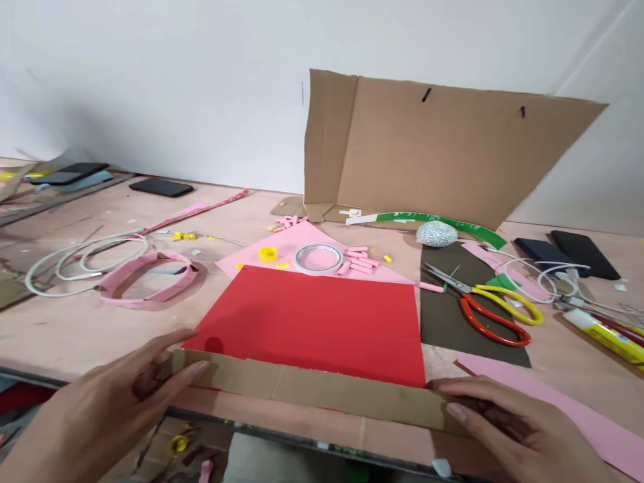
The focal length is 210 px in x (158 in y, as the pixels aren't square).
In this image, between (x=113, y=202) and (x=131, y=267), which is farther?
(x=113, y=202)

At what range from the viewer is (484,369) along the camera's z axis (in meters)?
0.25

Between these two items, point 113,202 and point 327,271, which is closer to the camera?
point 327,271

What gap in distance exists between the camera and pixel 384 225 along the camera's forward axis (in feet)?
1.64

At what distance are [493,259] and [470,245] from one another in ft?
0.20

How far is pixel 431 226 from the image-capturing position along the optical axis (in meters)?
0.42

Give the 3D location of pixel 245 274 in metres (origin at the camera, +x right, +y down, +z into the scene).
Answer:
(-0.132, 0.077, 0.385)

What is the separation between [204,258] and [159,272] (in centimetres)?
7.1

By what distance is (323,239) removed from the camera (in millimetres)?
446

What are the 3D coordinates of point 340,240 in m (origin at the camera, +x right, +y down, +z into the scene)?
(0.042, -0.002, 0.457)

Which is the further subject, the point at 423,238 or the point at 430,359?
the point at 423,238

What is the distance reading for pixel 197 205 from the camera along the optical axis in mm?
566

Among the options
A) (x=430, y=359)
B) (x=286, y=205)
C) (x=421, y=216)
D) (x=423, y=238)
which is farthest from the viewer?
(x=286, y=205)

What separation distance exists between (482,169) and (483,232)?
0.18m

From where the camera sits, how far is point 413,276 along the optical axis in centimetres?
37.5

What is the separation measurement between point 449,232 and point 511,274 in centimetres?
16.2

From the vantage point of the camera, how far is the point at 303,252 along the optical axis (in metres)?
0.42

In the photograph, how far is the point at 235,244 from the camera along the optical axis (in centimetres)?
44.3

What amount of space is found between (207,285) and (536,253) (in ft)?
2.13

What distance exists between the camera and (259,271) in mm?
392

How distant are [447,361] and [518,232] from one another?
0.48 metres

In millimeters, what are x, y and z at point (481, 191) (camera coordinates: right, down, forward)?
(353, -146, 439)

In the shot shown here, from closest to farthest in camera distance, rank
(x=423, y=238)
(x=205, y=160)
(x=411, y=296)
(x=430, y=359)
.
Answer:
(x=430, y=359) < (x=411, y=296) < (x=423, y=238) < (x=205, y=160)
